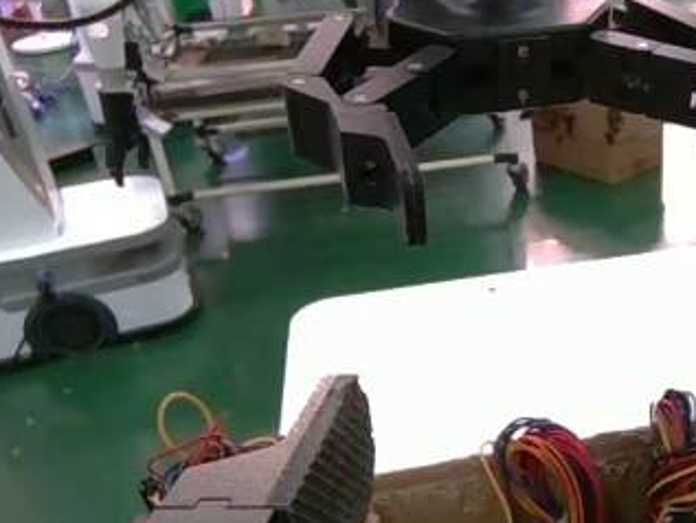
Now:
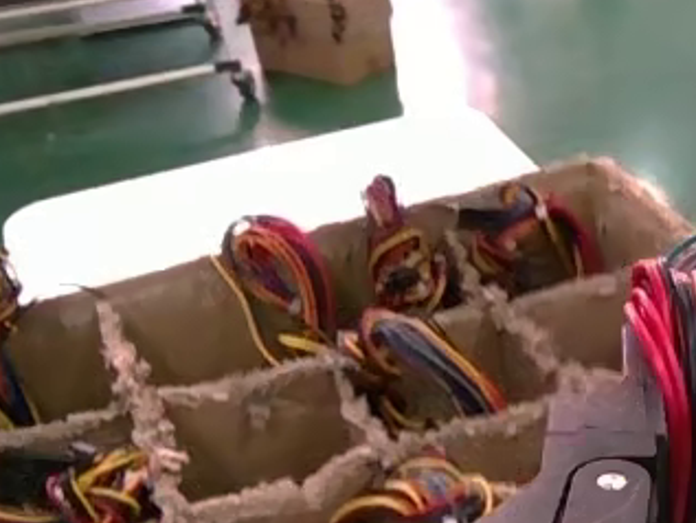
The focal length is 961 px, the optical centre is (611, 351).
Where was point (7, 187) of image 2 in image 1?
[301, 253]
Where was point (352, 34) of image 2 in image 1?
[624, 136]
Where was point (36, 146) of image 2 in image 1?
[329, 216]
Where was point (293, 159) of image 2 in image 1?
[564, 292]
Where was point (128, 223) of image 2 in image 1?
[399, 335]
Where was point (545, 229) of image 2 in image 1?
out of view
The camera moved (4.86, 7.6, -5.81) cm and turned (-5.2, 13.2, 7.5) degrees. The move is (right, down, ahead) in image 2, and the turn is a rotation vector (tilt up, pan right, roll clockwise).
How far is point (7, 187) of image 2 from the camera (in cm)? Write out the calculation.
Match in image 1: (301, 253)
Lens distortion: small
Without the rotation = (301, 253) rotated by (5.2, -13.2, -7.5) degrees = (8, 210)
Shift in y = 210 - 187 = 23 px
Pixels from centre = 210 - 351 = -141 px
Depth = (focal length * move down - pixels from centre * move ahead) / shift = (961 * 7.6 - (-141) * (-5.81)) / 23 = (7303.6 - 819.21) / 23 = 6484.39 / 23 = 281.9 cm
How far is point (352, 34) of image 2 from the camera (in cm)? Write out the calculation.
Match in image 1: (624, 136)
Lens distortion: small
Without the rotation = (624, 136) rotated by (5.2, -13.2, -7.5) degrees = (361, 50)
Shift in y = 50 - 34 = 16 px
Pixels from centre = 50 - 351 = -301 px
Depth = (focal length * move down - pixels from centre * move ahead) / shift = (961 * 7.6 - (-301) * (-5.81)) / 16 = (7303.6 - 1748.81) / 16 = 5554.79 / 16 = 347.2 cm
